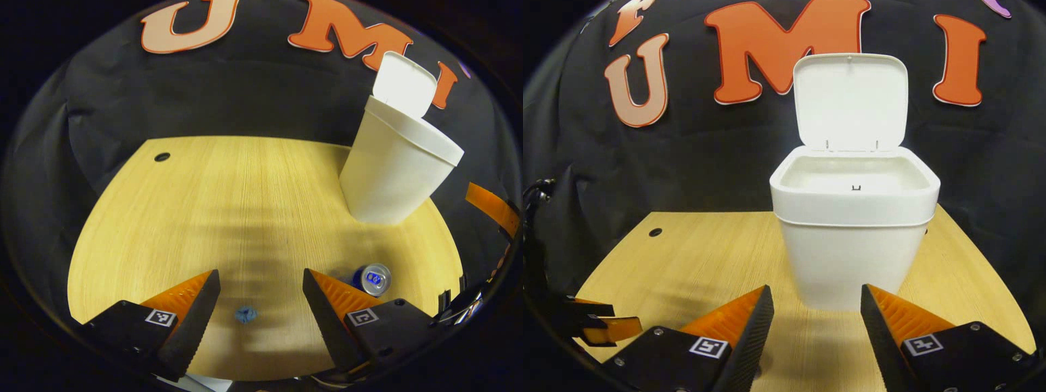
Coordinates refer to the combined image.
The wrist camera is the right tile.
1. Under 30 centimeters from the camera, pixel [674, 248]? Write 1 for yes and 0 for no.
0
2. Distance, pixel [810, 178] to the bin seen at [855, 231]? Give it in cm. Answer in a sentence.
As the crow flies, pixel [810, 178] to the bin seen at [855, 231] is 18.5 centimeters.
3. How far from pixel [866, 87] is pixel [975, 225]? Give it in cm. Answer in a sentence.
The segment joining pixel [975, 225] and pixel [866, 87] has a length of 63.0 centimeters.
4. Which of pixel [806, 254] and the bin seen at [855, 231] is at the greater distance from the camera? Answer in a sentence.
Between pixel [806, 254] and the bin seen at [855, 231], the one lying at greater depth is pixel [806, 254].
5. How far is pixel [869, 321] from where the picture was taken? Give it in cm. Tell me briefly.
The camera sees pixel [869, 321] at a depth of 10.8 centimeters.
